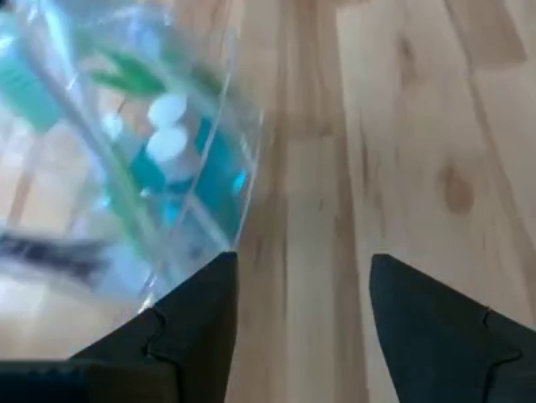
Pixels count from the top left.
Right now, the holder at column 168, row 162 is fourteen centimetres from the gripper tips.
